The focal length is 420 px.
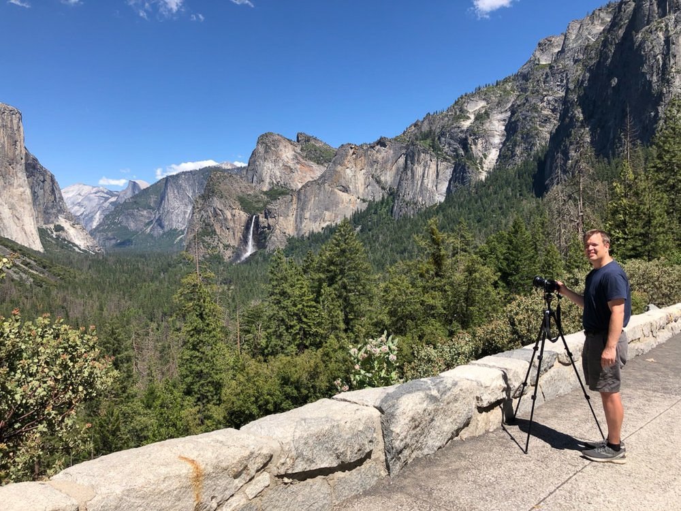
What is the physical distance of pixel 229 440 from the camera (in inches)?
124

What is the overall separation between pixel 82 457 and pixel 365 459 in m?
44.8

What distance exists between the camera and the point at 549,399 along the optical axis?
591 centimetres

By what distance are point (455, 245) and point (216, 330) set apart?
21324 mm

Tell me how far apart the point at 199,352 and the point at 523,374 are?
93.2 ft

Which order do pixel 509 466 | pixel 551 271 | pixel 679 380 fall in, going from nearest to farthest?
pixel 509 466 < pixel 679 380 < pixel 551 271

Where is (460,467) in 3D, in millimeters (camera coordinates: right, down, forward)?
(1185, 2091, 4113)

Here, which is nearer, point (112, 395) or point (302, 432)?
point (302, 432)

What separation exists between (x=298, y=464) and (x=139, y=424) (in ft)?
135

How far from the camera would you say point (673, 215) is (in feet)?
104

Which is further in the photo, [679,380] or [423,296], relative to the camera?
[423,296]

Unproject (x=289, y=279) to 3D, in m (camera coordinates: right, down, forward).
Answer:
(-4.77, 2.24, 38.75)

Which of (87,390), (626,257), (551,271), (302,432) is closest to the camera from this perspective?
(302,432)

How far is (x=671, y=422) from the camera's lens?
199 inches

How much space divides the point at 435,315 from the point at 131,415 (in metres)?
30.0

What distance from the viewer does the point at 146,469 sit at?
8.61 feet

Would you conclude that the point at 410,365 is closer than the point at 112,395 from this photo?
Yes

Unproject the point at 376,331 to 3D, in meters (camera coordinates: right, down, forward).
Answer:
(2.58, 5.47, 30.08)

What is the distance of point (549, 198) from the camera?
79812 mm

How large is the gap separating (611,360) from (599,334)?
1.09ft

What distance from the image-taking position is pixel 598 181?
229 ft

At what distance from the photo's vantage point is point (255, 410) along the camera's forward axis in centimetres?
2673

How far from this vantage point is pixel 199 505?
273 cm
